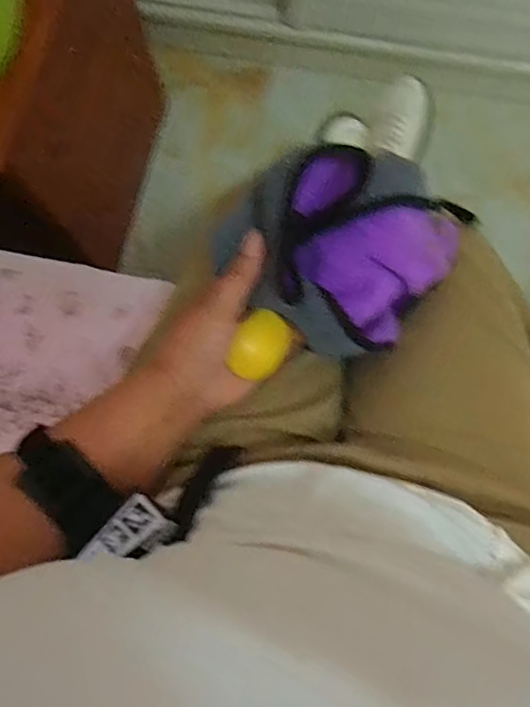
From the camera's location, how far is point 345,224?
1.176ft

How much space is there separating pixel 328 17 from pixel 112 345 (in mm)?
911

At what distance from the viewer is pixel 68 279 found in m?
0.555

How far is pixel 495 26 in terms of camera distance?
43.41 inches

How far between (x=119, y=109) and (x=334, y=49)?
514 millimetres

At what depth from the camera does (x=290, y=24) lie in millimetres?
1092

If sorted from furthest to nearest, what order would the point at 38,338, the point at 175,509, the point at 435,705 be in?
the point at 38,338 > the point at 175,509 > the point at 435,705

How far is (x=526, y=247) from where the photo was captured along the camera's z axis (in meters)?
1.071

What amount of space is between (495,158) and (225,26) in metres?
0.641

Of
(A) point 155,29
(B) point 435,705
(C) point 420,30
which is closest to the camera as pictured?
(B) point 435,705

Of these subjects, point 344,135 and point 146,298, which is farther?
point 344,135

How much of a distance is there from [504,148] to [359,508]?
3.759 feet

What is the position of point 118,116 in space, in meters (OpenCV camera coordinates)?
(-0.238, -0.387, 0.886)

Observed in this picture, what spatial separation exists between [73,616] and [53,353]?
0.397 meters

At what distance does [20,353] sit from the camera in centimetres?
53.5

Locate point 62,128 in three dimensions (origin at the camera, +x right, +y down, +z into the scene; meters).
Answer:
(-0.283, -0.314, 0.759)

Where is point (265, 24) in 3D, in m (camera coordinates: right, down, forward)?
(0.001, -0.654, 1.081)

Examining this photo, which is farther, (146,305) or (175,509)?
(146,305)

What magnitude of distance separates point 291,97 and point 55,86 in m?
0.602

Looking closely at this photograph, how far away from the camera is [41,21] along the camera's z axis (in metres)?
0.644

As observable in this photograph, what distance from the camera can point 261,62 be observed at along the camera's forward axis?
1118 mm

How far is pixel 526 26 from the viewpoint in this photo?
109.4 centimetres
